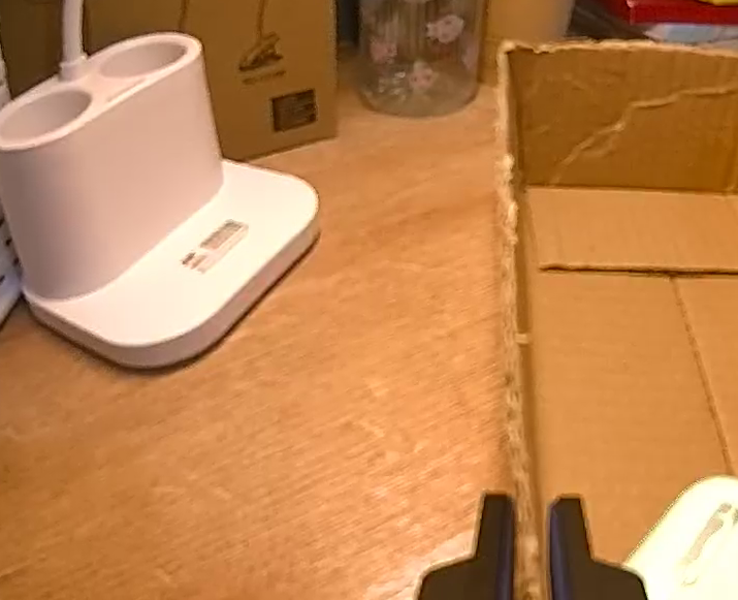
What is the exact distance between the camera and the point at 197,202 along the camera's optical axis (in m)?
0.241

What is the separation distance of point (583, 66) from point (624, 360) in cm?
11.5

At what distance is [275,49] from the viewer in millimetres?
270

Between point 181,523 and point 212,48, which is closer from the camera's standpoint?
point 181,523

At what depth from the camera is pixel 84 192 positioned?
0.192m

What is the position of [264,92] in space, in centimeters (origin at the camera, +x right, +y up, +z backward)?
(-5.1, 9.5, -28.1)

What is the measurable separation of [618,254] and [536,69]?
3.04 inches

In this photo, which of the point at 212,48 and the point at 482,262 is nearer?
the point at 482,262

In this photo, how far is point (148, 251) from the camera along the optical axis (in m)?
0.224

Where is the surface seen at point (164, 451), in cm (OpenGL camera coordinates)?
(-6.1, -4.2, -17.4)

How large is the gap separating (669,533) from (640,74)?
17.6 centimetres

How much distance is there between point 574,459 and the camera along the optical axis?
159 mm

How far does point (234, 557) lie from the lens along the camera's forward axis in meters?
0.148

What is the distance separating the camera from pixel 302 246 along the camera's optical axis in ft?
0.758

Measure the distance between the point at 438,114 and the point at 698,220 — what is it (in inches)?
5.79

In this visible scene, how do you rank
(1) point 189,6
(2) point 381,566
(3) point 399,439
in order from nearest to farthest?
(2) point 381,566, (3) point 399,439, (1) point 189,6

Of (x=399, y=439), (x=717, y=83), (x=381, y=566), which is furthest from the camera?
(x=717, y=83)

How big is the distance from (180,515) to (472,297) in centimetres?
11.7

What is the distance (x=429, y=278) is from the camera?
8.71 inches

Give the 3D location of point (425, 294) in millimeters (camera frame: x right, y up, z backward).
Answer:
(19, 2, -215)

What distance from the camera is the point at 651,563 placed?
0.364 ft

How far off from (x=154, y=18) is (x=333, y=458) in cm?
19.3

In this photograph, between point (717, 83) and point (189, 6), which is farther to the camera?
point (189, 6)
